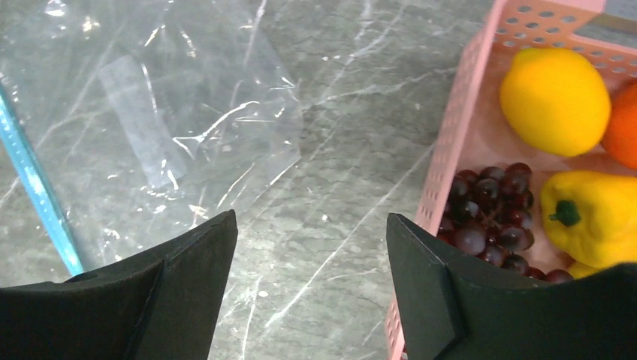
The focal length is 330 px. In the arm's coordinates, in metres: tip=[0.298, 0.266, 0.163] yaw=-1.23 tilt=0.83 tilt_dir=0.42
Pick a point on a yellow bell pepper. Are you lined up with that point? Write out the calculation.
Yellow bell pepper: pixel (587, 198)
Where the gripper would land if it went straight down: (333, 192)
Gap right in the picture ~ 0.188 m
Gap up in the picture ~ -0.001 m
Picture right, in the arm's axes = (cos(yaw), sin(yaw)) = (cos(-1.23), sin(-1.23)) = (0.334, -0.942)
Picture up, in the arm's axes = (-sin(yaw), cos(yaw)) = (0.942, 0.334)
Move = gap right * picture right + gap up * picture up = 0.188 * (0.334, -0.942) + (-0.001) * (0.942, 0.334) = (0.062, -0.177) m
Target = tip + move = (0.298, 0.266) + (0.062, -0.177) = (0.360, 0.089) m
Distance to move = sqrt(0.062**2 + (-0.177)**2) = 0.188 m
Lined up (within 0.02 m)? 0.188 >= 0.02, so no
